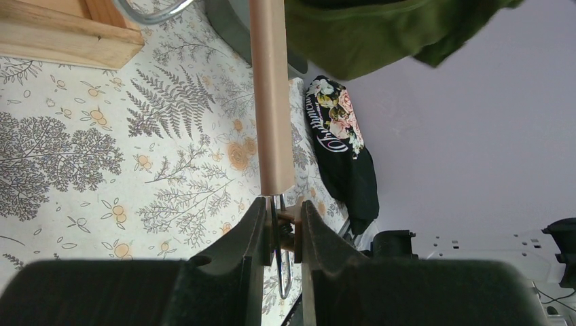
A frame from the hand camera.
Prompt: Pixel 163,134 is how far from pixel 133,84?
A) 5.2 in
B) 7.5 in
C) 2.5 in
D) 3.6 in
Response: C

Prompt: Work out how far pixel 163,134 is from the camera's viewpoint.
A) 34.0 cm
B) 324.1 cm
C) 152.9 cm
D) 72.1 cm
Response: A

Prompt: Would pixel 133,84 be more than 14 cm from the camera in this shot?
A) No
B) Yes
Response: B

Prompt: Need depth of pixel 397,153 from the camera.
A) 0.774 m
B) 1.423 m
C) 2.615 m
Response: A

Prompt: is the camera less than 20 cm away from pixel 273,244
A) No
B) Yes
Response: B

